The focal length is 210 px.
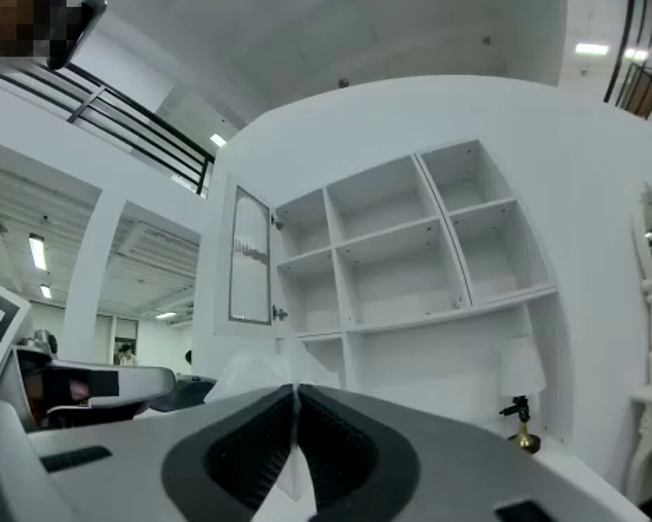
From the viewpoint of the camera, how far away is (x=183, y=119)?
10.938ft

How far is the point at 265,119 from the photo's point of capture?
84.43 inches

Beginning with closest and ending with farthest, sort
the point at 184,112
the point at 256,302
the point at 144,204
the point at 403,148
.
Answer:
the point at 256,302 → the point at 403,148 → the point at 144,204 → the point at 184,112

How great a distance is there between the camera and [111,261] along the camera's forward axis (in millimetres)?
2135

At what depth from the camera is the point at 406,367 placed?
0.784 metres

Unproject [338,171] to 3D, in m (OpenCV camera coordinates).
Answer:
(0.087, -0.574, 1.312)

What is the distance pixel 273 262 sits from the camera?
0.911 meters

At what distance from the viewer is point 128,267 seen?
7.904 ft

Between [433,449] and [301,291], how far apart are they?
103.6 centimetres

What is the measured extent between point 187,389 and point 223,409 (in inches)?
37.55

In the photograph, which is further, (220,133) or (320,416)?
(220,133)

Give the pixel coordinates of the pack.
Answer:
(248,367)

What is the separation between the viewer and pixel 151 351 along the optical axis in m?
4.935

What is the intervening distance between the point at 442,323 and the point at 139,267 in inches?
147.95

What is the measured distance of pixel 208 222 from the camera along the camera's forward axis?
1.959 meters

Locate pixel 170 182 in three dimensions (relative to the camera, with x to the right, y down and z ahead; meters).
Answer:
(-1.553, -0.867, 1.766)

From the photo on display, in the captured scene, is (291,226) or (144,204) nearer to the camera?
(291,226)

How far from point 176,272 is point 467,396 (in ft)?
11.973
